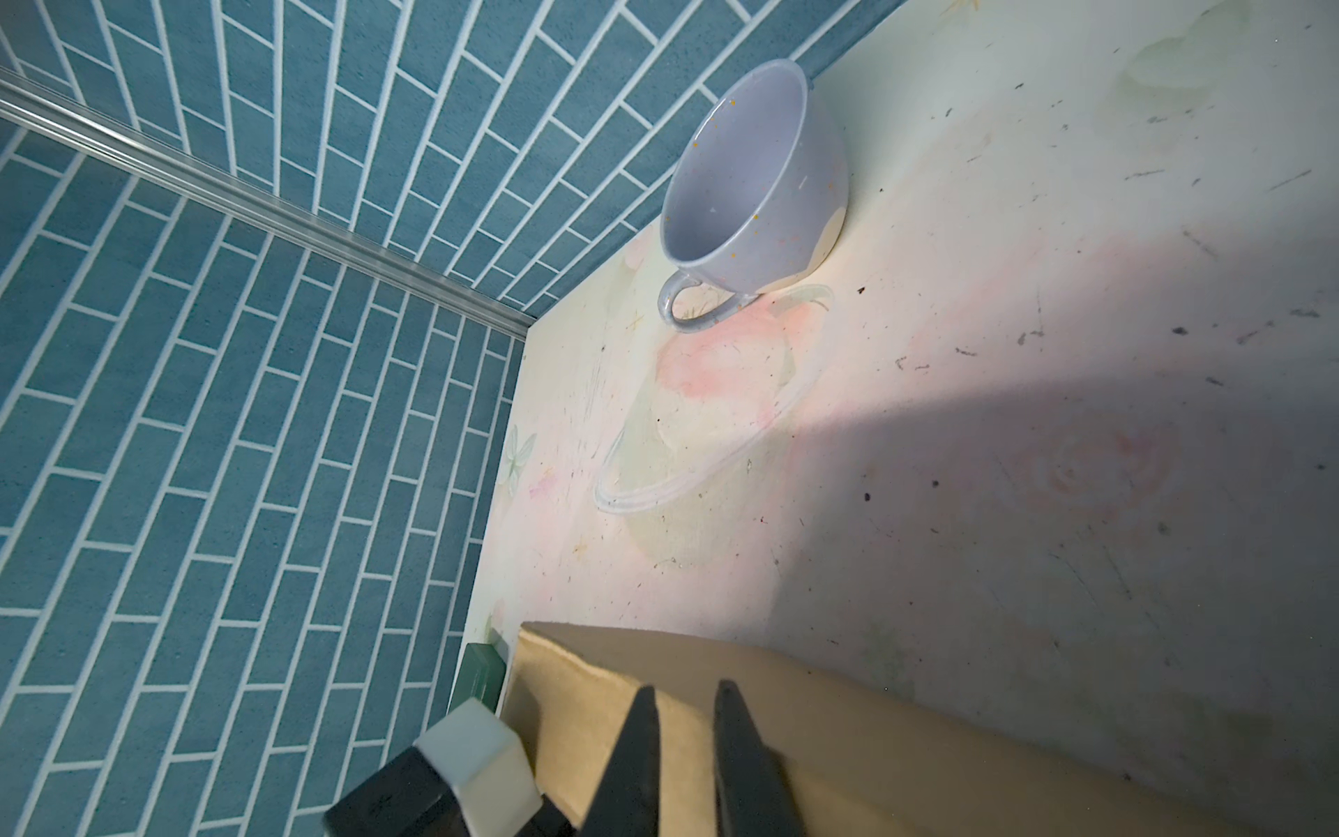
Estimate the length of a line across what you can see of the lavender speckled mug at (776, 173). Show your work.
Physical size ~ 12.1 cm
Endpoints: (660, 235), (841, 140)
Size in pixels = sqrt((841 - 660)**2 + (235 - 140)**2) = 204 px
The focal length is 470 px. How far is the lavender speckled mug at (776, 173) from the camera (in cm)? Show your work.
Distance = focal length * physical size / size in pixels = 470 * 12.1 / 204 = 27.9 cm
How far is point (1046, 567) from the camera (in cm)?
17.9
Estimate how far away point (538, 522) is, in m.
0.543
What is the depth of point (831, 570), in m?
0.246
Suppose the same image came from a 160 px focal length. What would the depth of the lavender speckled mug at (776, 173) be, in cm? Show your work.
Distance = focal length * physical size / size in pixels = 160 * 12.1 / 204 = 9.5 cm
